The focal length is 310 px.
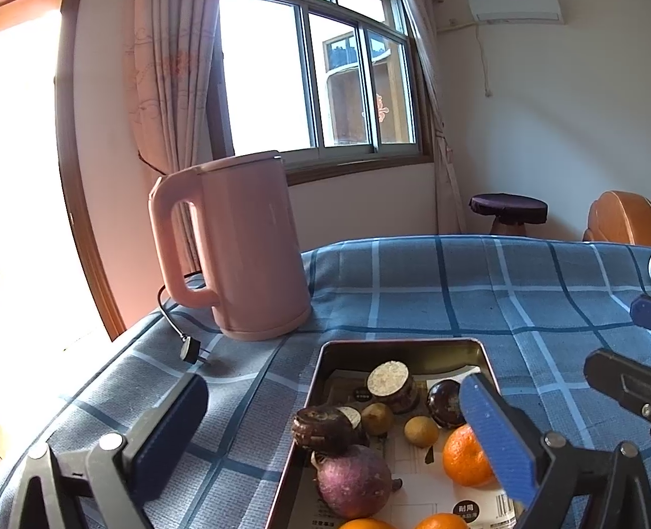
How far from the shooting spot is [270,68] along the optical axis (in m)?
1.22

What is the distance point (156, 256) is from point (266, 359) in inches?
33.03

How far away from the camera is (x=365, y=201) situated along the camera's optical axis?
170.7 cm

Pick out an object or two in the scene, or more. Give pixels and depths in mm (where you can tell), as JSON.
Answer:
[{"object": "mandarin", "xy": [467, 457], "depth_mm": 152}, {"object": "blue plaid tablecloth", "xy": [517, 287], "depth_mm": 401}, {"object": "rectangular tin tray", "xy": [484, 372]}, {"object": "dark round fruit", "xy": [444, 402], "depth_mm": 209}, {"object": "purple-red root", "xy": [354, 482], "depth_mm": 139}]

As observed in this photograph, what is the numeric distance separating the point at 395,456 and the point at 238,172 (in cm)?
31.5

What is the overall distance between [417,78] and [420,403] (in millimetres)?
2481

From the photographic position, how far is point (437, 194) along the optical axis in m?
2.37

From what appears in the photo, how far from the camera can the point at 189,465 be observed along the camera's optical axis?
0.632 ft

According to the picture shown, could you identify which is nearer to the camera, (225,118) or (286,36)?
(225,118)

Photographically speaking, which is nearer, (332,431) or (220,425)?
(332,431)

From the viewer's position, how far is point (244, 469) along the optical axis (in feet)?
0.64

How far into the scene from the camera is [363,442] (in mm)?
192

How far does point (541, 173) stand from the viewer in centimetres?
196.5

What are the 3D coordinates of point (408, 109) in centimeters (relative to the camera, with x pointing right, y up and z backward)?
(63.2, 121.9, -211.3)

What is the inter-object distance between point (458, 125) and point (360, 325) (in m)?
2.57

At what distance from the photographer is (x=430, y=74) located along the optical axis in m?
1.93

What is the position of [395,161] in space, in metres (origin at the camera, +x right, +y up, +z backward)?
(0.448, 0.675, -1.886)

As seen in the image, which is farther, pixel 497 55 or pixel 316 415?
pixel 497 55
